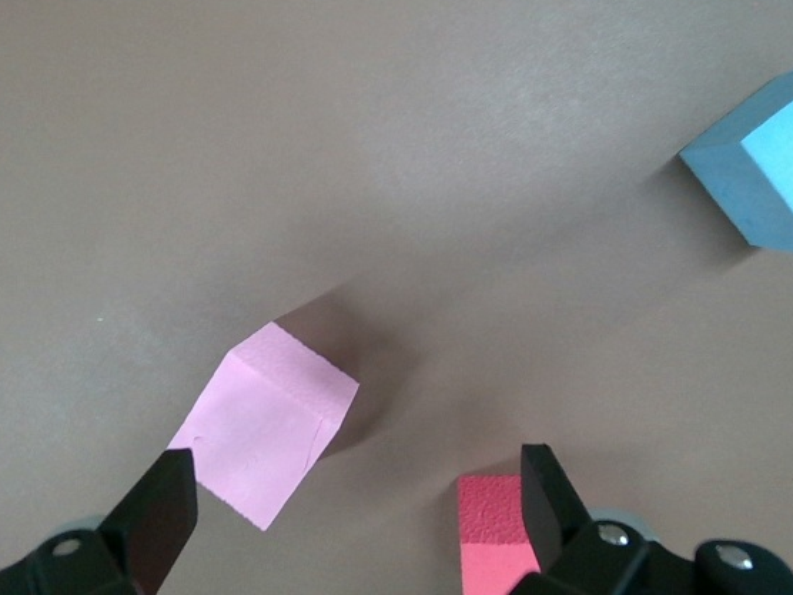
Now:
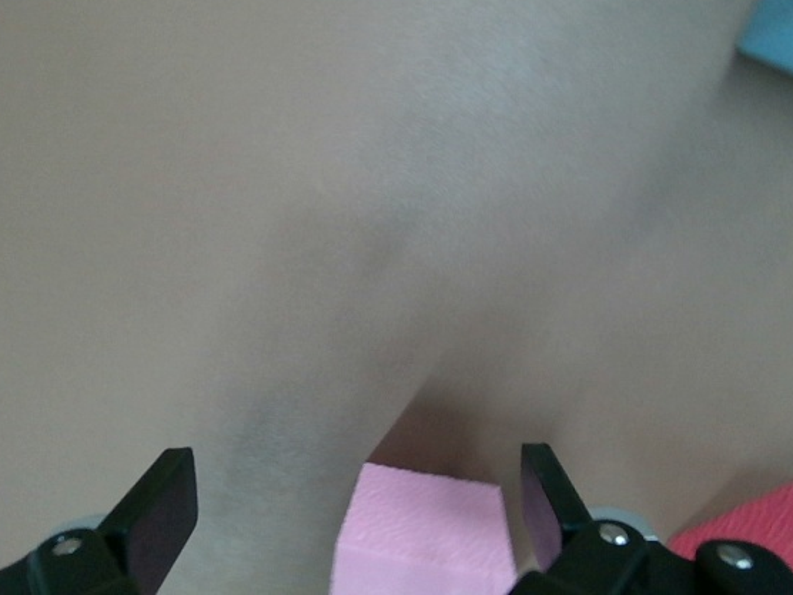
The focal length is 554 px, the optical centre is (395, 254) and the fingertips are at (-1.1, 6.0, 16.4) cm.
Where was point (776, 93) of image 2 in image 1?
[689, 198]
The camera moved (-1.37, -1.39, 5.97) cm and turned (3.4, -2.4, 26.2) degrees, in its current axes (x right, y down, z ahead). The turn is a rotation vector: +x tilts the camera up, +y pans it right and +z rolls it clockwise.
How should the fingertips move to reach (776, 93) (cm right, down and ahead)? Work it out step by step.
Same point in image 1: (689, 198)
Lens distortion: small
Without the rotation = (689, 198) rotated by (-3.4, 2.4, -26.2) degrees = (666, 99)
Disparity in x = 666 - 776 = -110 px
Pixels from centre = 666 - 395 = 271 px
Depth = (focal length × move right - pixels from centre × move ahead) / disparity = (554 × (-1.37) - 271 × 5.97) / (-110) = (-758.98 - 1617.87) / (-110) = -2376.85 / (-110) = 21.6 cm
Right of the camera ≈ 15.1 cm
Down from the camera ≈ -6.4 cm
From the fingertips = (right, down, depth) - fingertips = (15.1, -6.4, 21.6) - (-1.1, 6.0, 16.4) = (16.2, -12.4, 5.2) cm
If I closed now, would that point be between the fingertips? no
